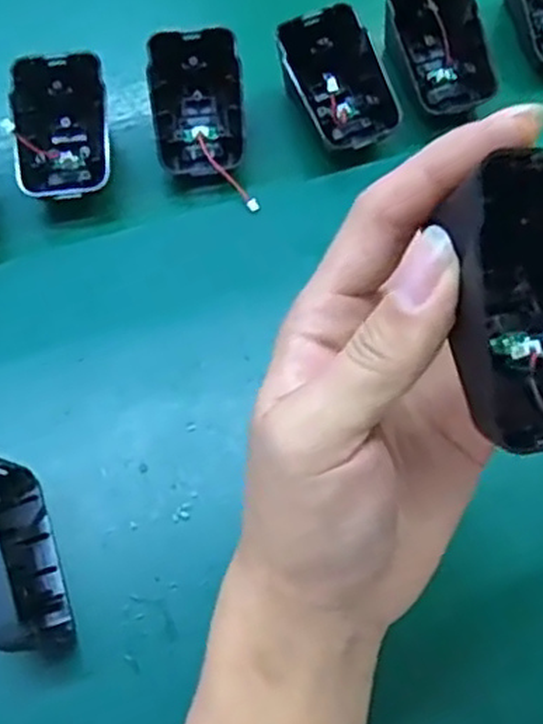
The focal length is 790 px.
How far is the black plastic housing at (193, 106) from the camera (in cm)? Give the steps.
Edges: (190, 31), (202, 178)
Actual size ≈ 7.2 cm
Size in the image = √((202 − 190)² + (178 − 31)²) = 147 px
Distance = focal length × actual size / size in the image = 790 × 7.2 / 147 = 38.7 cm
